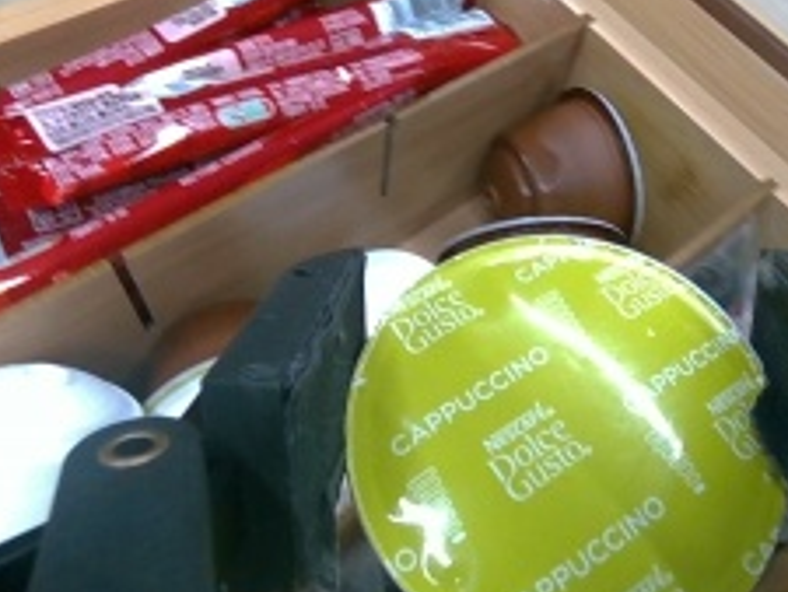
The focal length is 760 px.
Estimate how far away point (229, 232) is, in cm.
17.3
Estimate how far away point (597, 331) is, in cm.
8.5
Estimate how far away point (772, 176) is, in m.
0.20
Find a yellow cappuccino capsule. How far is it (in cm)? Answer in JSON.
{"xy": [562, 474], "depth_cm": 7.5}
